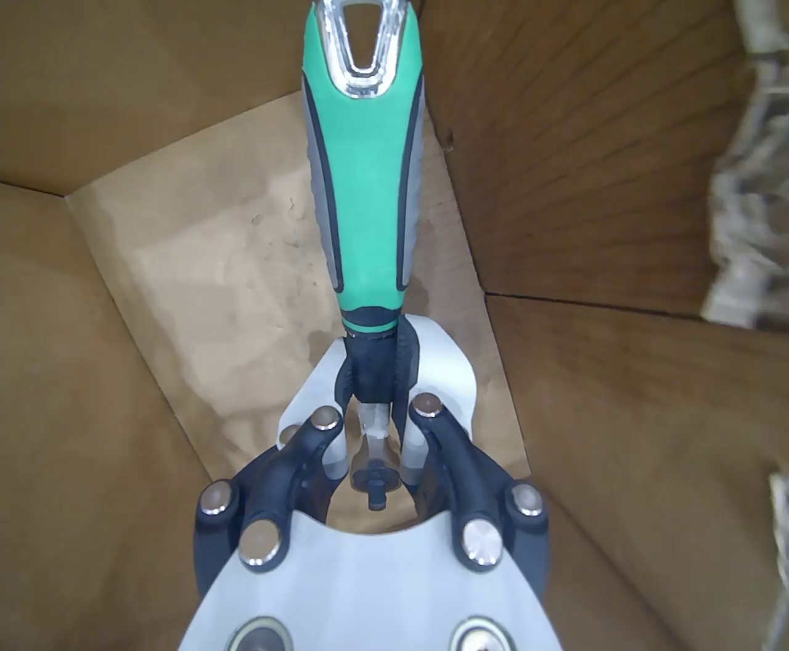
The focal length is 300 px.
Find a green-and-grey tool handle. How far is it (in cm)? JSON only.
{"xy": [362, 116], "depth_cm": 6.3}
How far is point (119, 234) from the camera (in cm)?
17.5
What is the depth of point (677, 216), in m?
0.063
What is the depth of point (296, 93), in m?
0.165
